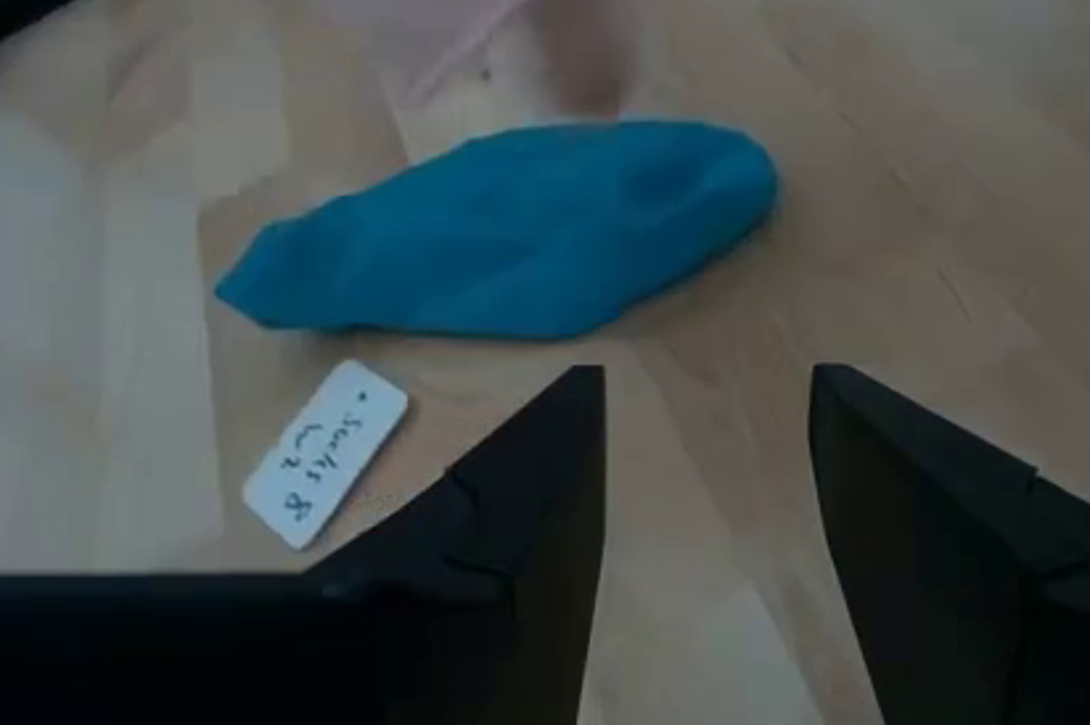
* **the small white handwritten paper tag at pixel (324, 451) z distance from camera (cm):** 26.0
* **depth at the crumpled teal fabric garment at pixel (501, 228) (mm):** 263
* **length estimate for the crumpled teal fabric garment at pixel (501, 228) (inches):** 6.4
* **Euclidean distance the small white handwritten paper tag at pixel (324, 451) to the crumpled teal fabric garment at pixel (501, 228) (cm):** 8.6
